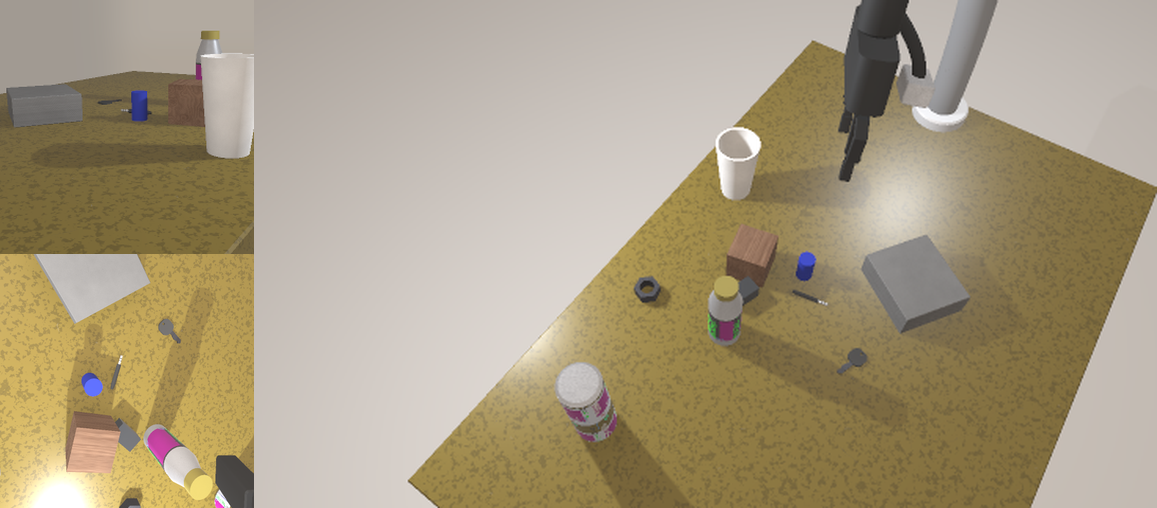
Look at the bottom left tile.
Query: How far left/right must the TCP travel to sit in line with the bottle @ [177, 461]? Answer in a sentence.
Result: My estimate is 7.7 cm to the right.
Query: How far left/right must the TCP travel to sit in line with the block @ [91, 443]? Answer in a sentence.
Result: My estimate is 2.9 cm to the left.
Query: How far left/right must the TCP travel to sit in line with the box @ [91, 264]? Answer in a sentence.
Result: My estimate is 2.8 cm to the left.
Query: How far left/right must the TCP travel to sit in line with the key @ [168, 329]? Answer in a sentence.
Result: My estimate is 8.1 cm to the right.
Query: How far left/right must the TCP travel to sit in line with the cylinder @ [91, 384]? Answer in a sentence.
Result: My estimate is 3.0 cm to the left.
